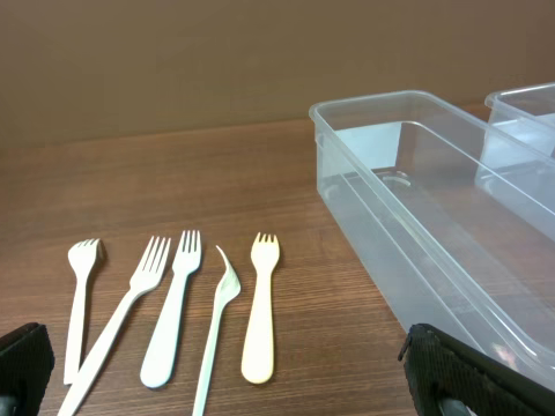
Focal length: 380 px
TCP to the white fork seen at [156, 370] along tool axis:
117 mm.
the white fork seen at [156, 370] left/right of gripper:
Left.
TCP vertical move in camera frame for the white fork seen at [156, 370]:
Down.
